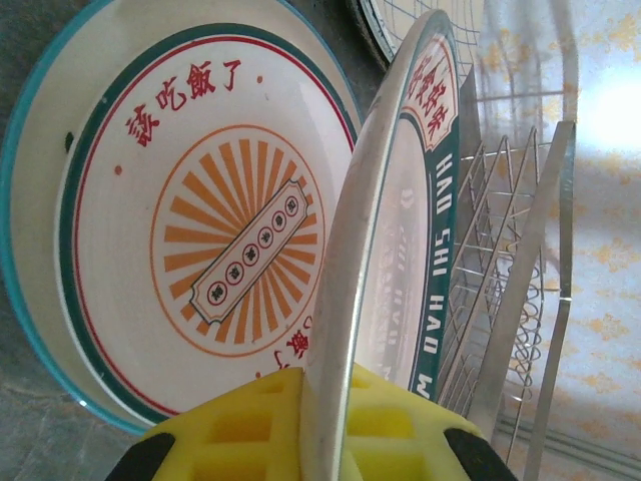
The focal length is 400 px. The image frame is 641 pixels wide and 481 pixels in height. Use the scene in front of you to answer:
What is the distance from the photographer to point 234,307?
0.187 m

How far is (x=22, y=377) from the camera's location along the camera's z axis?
0.133 m

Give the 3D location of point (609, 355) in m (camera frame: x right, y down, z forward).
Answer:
(0.479, 0.185, 0.636)

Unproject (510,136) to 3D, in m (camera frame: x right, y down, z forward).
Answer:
(0.253, -0.136, 0.508)

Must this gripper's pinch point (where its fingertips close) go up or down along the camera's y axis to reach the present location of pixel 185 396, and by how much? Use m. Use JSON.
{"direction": "down", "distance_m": 0.030}

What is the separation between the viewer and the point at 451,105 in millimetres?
149

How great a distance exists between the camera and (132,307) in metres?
0.143

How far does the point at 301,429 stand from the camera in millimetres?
63

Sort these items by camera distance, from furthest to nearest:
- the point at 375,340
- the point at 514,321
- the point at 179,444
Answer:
the point at 514,321, the point at 375,340, the point at 179,444

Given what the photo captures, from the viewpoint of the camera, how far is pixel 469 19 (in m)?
0.366

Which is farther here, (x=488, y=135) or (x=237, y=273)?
(x=488, y=135)

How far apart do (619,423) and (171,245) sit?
2.923ft

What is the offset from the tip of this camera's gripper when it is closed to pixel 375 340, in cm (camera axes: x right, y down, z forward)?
(2.3, 0.5, 6.5)

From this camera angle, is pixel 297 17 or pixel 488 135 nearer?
pixel 297 17

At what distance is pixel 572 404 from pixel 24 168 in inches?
36.20

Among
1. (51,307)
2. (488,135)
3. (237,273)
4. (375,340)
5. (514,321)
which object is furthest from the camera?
(488,135)

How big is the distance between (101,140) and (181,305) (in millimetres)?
71

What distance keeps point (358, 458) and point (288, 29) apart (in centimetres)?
18.4

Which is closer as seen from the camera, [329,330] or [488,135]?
[329,330]

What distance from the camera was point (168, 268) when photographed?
15.8cm

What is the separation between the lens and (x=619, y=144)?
452 mm

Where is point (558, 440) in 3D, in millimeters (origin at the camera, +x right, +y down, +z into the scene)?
(501, 410, 805)

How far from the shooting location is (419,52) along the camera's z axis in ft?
0.296

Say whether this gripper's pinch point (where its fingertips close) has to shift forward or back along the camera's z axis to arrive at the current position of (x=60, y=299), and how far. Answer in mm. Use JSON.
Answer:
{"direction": "forward", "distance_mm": 27}

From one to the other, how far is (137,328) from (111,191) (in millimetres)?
51

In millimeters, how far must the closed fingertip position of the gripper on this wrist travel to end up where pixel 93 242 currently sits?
89

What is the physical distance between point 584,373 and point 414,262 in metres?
0.697
